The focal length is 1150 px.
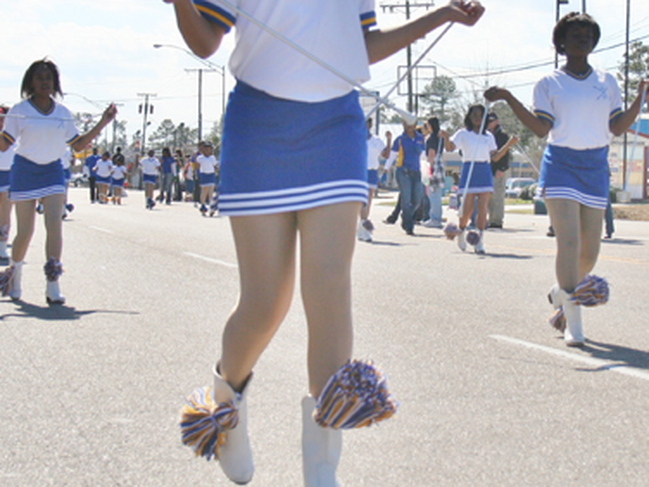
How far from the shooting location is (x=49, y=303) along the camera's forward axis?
366 inches

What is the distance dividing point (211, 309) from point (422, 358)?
9.02ft

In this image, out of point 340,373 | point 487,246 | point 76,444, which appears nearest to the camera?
point 340,373

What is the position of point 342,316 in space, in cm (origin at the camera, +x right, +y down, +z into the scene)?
(6, 22, 349)

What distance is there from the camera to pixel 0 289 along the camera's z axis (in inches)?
385

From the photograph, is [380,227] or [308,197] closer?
[308,197]

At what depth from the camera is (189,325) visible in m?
7.94

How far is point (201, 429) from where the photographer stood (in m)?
3.75

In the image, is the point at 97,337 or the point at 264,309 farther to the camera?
the point at 97,337

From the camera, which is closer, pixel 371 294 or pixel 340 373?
pixel 340 373

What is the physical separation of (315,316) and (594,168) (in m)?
3.94

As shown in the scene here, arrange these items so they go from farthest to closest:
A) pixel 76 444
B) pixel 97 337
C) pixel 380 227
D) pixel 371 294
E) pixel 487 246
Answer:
pixel 380 227 → pixel 487 246 → pixel 371 294 → pixel 97 337 → pixel 76 444

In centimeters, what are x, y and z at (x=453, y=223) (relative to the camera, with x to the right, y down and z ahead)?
(172, -26, 1535)

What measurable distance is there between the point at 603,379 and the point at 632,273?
20.6ft

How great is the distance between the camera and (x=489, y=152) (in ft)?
51.4

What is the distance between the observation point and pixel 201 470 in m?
4.19

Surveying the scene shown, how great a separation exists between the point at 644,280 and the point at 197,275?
4383 millimetres

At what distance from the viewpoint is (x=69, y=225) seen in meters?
22.5

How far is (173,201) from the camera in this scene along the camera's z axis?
46747mm

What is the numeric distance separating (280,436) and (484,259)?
9.23 m

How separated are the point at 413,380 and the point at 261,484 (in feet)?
6.19

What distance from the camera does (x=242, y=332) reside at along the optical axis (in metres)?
3.67

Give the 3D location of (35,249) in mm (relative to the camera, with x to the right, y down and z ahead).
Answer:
(-3708, 61, 15425)
